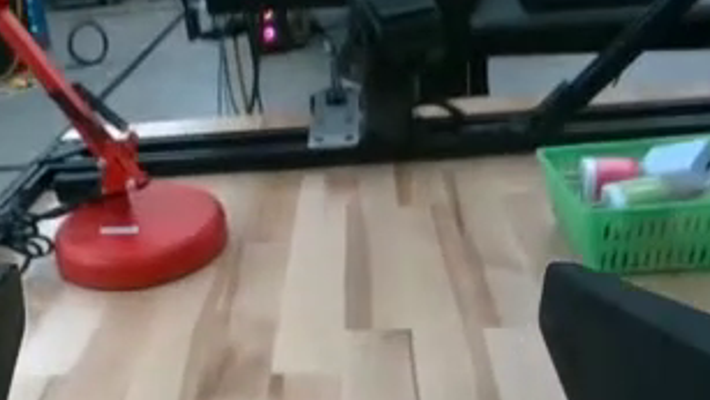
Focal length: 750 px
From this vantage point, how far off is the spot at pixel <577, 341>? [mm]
The camera is 107 millimeters from the spot at pixel <577, 341>.
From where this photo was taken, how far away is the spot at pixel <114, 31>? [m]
Approximately 4.81 meters.
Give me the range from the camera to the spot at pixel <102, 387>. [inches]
Roughly 18 inches from the viewpoint.
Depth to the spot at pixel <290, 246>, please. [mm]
That's 614 millimeters.
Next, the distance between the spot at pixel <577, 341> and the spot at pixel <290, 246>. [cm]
Roughly 51 centimeters in a straight line.
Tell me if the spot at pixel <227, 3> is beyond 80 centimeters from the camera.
Yes.
